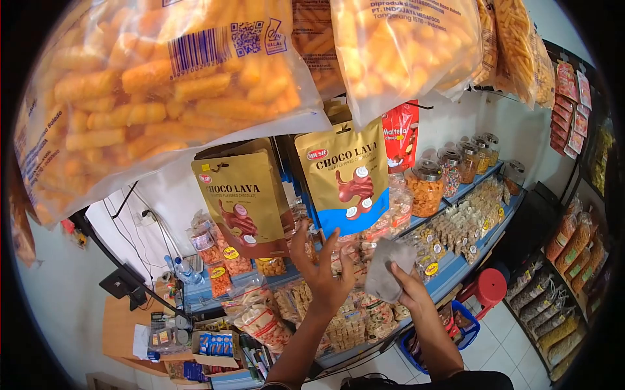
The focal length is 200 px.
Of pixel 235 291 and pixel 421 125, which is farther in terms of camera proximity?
pixel 421 125

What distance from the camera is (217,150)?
34.6 cm

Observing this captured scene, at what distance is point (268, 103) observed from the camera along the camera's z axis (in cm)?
10.8

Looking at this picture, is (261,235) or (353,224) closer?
(261,235)

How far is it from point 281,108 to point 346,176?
25.3 centimetres

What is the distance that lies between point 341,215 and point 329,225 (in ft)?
0.108

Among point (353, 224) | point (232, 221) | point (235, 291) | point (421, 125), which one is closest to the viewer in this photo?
point (232, 221)

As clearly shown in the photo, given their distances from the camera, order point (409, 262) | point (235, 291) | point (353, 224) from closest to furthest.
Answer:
point (353, 224)
point (409, 262)
point (235, 291)

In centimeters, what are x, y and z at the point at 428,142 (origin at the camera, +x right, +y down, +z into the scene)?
(90.8, -41.8, 138.0)

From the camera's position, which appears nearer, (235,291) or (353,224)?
(353,224)

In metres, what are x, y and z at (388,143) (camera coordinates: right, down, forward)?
(0.206, -0.143, 0.526)

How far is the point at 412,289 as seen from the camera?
15.72 inches

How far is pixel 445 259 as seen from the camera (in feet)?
3.186

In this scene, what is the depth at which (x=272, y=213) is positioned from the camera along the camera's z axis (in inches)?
13.43

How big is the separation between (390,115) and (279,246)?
44.0 centimetres

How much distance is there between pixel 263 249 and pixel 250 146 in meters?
0.209

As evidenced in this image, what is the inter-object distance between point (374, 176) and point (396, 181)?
700mm

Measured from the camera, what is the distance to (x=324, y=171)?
34.5 cm

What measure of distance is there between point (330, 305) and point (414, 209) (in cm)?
94.3

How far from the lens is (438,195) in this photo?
40.08 inches

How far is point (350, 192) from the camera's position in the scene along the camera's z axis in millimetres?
371

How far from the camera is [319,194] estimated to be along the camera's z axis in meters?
0.360

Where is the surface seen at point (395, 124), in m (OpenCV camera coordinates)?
(0.223, -0.194, 0.504)
